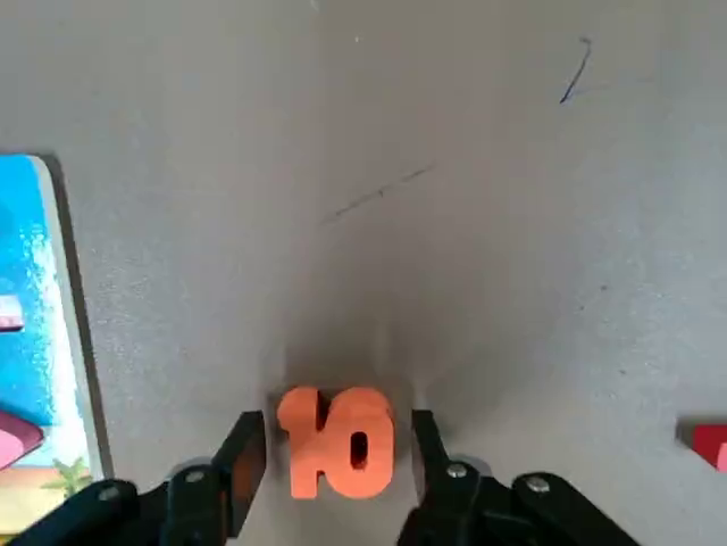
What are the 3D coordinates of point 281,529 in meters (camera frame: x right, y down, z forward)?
(-0.032, 0.098, 0.169)

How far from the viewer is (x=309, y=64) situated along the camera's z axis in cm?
14.1

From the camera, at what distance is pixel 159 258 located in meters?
0.152

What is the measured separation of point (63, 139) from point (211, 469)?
0.388ft

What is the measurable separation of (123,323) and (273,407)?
0.201 feet

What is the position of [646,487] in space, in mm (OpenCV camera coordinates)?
(106, 80, 165)

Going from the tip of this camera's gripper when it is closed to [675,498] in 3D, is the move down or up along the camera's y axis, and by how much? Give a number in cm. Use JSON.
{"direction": "down", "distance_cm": 3.0}

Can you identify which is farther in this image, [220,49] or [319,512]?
[319,512]

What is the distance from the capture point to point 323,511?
0.167 m

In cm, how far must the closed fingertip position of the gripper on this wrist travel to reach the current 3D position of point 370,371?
2.3

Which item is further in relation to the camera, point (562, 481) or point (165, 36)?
point (165, 36)

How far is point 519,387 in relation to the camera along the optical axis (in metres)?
0.158

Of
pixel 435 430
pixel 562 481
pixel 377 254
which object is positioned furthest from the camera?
pixel 377 254

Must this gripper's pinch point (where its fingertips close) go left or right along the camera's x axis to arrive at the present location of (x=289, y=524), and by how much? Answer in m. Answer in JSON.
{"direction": "left", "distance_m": 0.021}

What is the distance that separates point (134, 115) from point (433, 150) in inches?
3.91

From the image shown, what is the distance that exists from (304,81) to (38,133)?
0.298ft

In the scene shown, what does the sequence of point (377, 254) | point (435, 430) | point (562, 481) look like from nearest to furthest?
point (562, 481)
point (435, 430)
point (377, 254)

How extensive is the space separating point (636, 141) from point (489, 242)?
58 millimetres

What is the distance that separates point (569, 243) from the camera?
0.150m

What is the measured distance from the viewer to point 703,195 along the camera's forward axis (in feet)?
0.481

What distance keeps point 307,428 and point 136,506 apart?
2.12 inches

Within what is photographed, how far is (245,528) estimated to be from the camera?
16.9 cm

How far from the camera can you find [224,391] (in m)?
0.160

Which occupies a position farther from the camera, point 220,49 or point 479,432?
point 479,432

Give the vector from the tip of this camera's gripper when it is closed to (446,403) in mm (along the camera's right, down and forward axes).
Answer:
(38, -8, 4)

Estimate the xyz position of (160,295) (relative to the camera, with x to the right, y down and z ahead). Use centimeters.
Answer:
(-7.2, 0.7, 15.4)

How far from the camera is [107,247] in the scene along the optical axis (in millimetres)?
151
